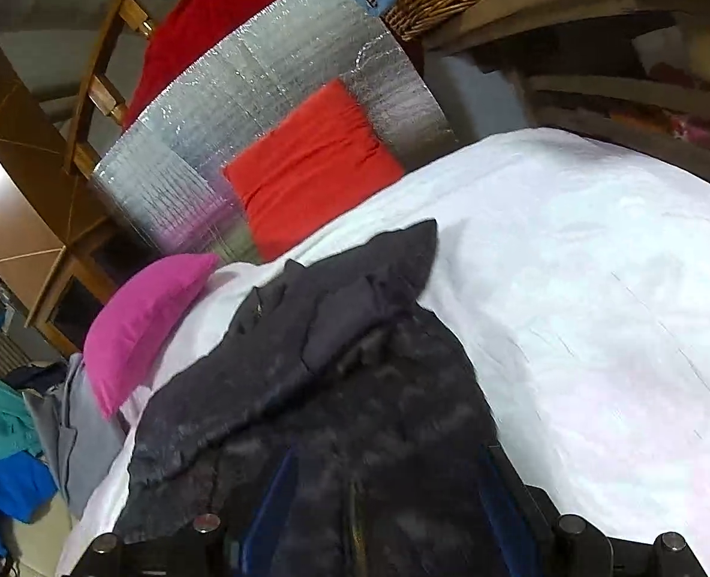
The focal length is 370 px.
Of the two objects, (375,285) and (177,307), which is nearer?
(375,285)

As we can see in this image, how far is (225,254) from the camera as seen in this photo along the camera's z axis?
1.184 m

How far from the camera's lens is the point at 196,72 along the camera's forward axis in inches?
33.67

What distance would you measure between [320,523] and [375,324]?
15.2 centimetres

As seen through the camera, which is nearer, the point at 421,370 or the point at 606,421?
the point at 606,421

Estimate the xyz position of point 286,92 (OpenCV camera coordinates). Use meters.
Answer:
(-0.197, -0.558, 0.922)

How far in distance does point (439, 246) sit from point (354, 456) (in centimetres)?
26.5

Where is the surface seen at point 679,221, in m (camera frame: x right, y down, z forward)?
(0.283, -0.078, 0.231)

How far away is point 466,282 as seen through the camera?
0.345 m

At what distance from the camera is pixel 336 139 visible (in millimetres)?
863

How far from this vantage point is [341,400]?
0.950ft

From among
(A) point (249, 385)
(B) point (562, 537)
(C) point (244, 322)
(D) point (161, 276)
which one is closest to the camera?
(B) point (562, 537)

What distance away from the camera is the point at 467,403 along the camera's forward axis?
0.206 m

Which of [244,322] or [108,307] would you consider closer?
[244,322]

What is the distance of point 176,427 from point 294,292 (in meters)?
0.249

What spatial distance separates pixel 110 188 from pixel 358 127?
819mm

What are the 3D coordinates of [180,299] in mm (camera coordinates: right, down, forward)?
(-354, 11, 691)

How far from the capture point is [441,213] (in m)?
0.485

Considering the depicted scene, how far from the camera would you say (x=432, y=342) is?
271mm

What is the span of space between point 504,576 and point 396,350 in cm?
19.1

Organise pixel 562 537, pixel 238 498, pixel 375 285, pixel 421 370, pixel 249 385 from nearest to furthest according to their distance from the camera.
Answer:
pixel 562 537
pixel 238 498
pixel 421 370
pixel 375 285
pixel 249 385

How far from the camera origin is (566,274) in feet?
0.893

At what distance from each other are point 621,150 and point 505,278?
0.316 metres
